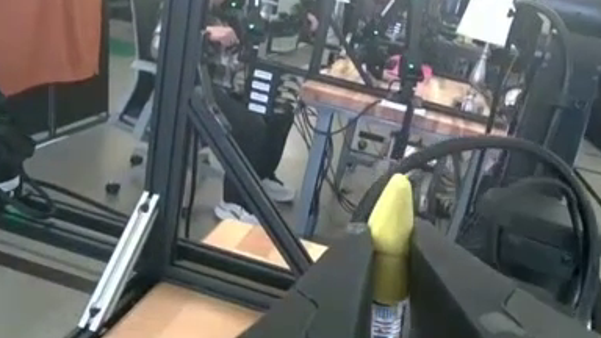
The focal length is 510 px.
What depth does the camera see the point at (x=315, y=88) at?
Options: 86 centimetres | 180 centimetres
180 centimetres
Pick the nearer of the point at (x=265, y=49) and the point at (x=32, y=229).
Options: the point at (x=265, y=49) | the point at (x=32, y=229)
the point at (x=32, y=229)
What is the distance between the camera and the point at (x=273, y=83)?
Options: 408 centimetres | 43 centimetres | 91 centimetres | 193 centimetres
193 centimetres
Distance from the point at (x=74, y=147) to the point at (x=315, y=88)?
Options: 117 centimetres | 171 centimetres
171 centimetres
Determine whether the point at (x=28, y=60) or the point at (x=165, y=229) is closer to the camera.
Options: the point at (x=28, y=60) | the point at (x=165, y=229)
the point at (x=165, y=229)
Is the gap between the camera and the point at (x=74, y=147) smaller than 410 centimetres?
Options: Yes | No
Yes
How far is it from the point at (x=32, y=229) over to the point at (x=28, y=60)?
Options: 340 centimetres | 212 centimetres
212 centimetres
